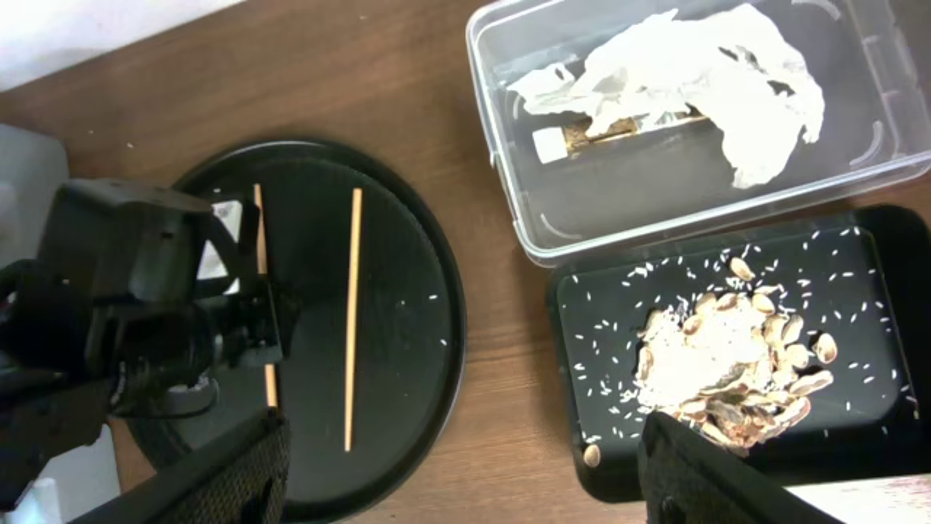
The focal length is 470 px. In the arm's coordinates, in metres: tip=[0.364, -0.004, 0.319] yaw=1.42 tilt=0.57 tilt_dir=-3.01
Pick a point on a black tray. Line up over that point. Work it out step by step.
Black tray: at (861, 441)
Spot straight below the gripper: (530, 344)
Error right in the image ≈ 0.250 m
Error up in the image ≈ -0.070 m
Image right, in the arm's axes = (cos(yaw), sin(yaw)) = (cos(1.42), sin(1.42)) = (0.150, 0.989)
Image up, in the arm's axes = (-sin(yaw), cos(yaw)) = (-0.989, 0.150)
Move = error right * image right + error up * image up = 0.250 * (0.150, 0.989) + (-0.070) * (-0.989, 0.150) = (0.107, 0.237) m
Goal = tip + move = (0.364, -0.004) + (0.107, 0.237) = (0.471, 0.233) m
Length of the move = sqrt(0.107^2 + 0.237^2) = 0.260 m
Lined up already (within 0.02 m)? 0.260 >= 0.02, so no
